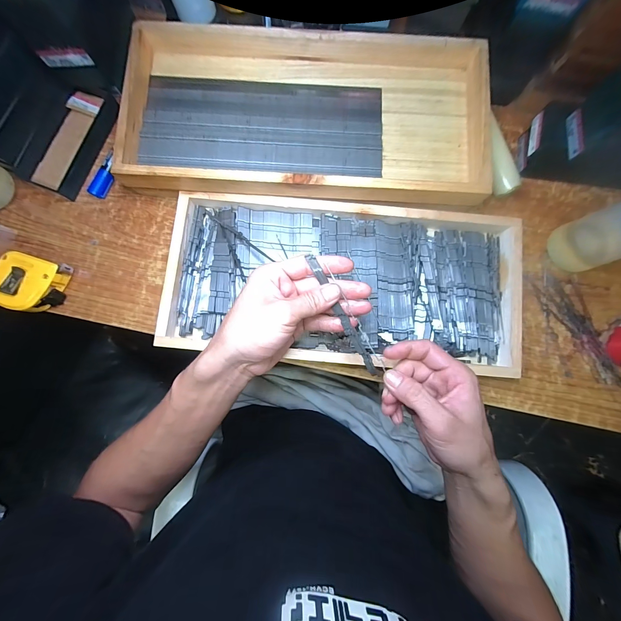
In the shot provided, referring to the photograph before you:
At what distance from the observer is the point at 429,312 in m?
0.34

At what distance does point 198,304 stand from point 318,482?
261 mm

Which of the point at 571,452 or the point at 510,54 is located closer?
the point at 510,54

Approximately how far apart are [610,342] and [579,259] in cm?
11.6

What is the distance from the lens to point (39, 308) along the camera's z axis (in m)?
0.34

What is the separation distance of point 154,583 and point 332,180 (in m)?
0.38

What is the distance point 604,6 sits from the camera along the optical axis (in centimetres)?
28.1

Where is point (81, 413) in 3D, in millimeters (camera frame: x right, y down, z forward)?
(-599, 270, 717)

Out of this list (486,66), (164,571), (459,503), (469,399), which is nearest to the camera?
(164,571)

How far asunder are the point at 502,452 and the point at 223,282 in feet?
4.14

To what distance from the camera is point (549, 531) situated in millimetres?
407

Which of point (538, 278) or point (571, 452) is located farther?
point (571, 452)

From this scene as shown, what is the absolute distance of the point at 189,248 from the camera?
0.34 metres

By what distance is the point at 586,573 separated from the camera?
1028mm

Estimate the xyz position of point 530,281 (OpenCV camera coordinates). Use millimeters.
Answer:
(291, -39, 362)

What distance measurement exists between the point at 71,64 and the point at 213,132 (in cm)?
16.9

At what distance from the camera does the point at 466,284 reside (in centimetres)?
34.4

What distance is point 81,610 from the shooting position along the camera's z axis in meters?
0.17

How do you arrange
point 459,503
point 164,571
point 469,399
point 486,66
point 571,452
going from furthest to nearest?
point 571,452 > point 486,66 > point 459,503 > point 469,399 > point 164,571

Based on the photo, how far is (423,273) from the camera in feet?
1.14

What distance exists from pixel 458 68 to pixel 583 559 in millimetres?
1661

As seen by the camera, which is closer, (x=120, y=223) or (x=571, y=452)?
(x=120, y=223)

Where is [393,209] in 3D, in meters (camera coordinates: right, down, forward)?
(0.106, -0.128, 0.348)
